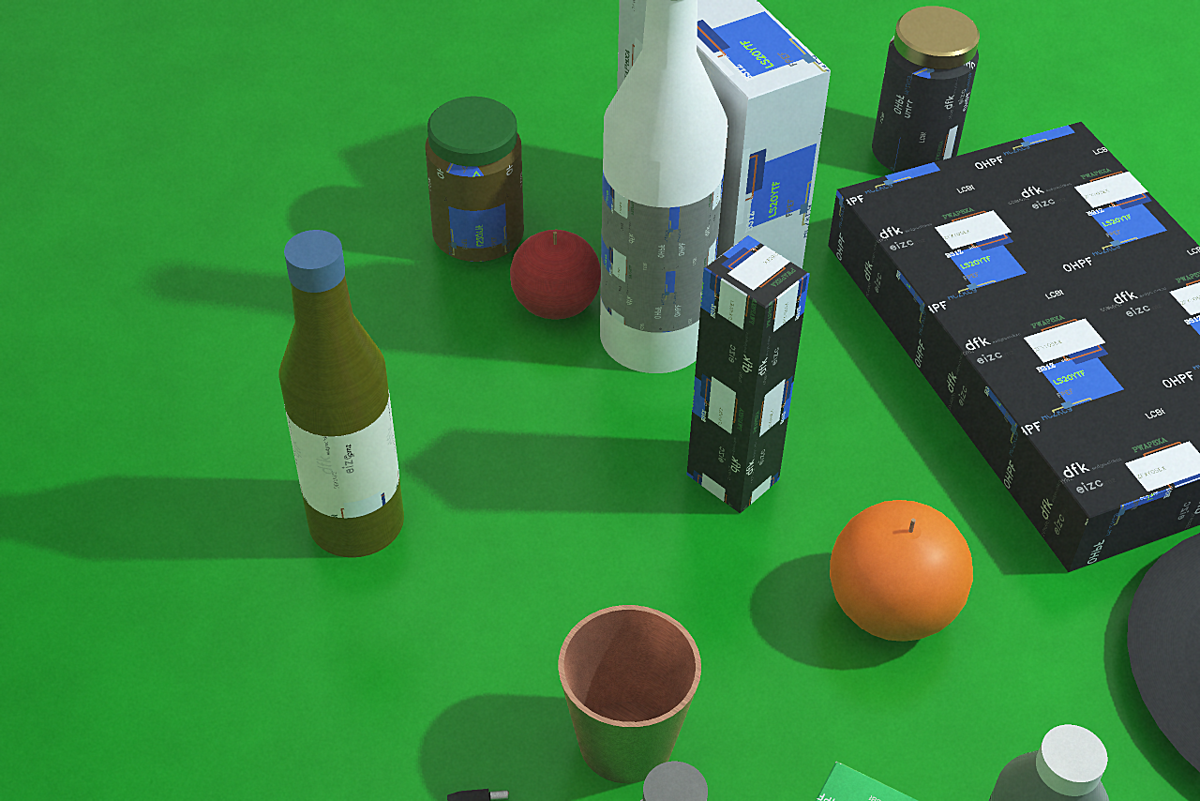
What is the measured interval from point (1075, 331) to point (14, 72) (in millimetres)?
853

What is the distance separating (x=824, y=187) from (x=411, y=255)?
1.042 feet

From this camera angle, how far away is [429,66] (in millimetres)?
1346

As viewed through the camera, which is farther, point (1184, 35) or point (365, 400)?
point (1184, 35)

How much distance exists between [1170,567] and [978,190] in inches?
12.18

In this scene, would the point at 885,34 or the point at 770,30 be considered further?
the point at 885,34

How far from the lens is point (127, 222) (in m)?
1.216

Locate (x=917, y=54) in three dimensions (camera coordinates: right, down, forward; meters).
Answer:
(0.226, -0.247, 1.178)

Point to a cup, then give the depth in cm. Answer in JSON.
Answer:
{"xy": [628, 686], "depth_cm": 93.8}

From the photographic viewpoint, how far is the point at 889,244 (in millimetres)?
1129

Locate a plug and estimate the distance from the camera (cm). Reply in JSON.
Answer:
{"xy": [479, 795], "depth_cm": 90.1}

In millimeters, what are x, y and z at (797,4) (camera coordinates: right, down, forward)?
(168, -338, 1409)

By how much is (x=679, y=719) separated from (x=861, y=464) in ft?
0.885

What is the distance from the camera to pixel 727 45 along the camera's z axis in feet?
3.393

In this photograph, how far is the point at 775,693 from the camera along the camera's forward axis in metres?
0.956

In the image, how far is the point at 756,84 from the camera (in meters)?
1.008

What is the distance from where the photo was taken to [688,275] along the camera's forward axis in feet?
3.477

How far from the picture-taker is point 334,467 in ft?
3.122

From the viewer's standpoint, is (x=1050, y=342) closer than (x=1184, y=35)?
Yes
